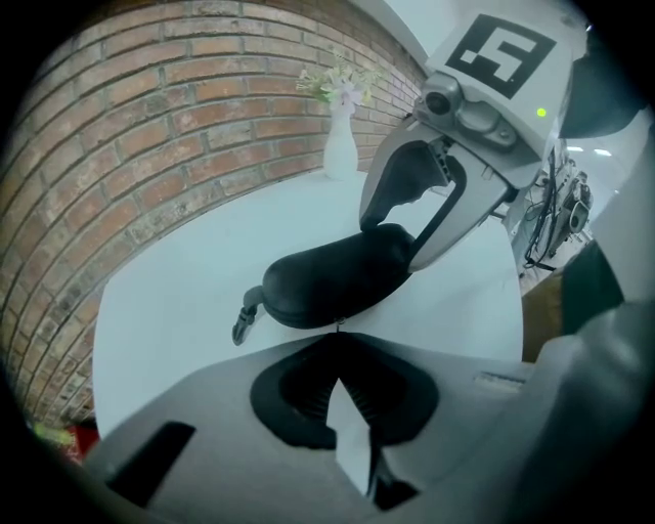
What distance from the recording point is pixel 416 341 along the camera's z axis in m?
0.126

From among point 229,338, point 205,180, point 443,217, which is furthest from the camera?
point 205,180

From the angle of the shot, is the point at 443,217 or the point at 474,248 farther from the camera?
the point at 474,248

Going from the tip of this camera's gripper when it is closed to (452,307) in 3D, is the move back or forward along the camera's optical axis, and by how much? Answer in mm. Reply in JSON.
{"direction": "forward", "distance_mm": 36}

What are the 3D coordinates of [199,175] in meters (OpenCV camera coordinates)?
(-0.305, -0.192, 0.262)

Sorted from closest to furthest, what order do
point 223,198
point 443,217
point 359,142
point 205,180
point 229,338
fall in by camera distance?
1. point 443,217
2. point 229,338
3. point 205,180
4. point 223,198
5. point 359,142

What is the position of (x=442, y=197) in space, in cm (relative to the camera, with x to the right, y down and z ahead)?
(31.4, -17.7, 36.6)

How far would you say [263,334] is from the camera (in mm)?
134

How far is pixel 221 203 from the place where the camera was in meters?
0.335

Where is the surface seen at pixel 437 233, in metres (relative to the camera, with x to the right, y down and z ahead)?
(0.072, -0.017, 0.092)

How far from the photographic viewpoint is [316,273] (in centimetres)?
11.2

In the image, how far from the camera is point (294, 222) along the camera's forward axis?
0.879 ft

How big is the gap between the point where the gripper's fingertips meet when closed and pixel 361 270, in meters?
0.047

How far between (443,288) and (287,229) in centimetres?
24.7

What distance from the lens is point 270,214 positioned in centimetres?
29.2

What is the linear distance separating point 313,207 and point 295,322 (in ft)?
0.844

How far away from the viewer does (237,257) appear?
20.8cm

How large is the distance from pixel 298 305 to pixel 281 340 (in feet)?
0.194

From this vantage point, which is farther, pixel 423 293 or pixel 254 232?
pixel 254 232

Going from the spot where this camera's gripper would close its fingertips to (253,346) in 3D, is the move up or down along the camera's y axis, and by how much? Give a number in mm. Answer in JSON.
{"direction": "down", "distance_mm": 29}

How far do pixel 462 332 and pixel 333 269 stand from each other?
153mm

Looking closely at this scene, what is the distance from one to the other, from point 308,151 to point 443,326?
57.0 cm

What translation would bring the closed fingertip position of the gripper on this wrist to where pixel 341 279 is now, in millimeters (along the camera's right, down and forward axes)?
(-1, -38, 1)

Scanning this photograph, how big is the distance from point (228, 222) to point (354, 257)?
0.937 feet

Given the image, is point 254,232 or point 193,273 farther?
point 254,232

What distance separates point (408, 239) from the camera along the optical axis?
0.138 m

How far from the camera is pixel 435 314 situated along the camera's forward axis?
143mm
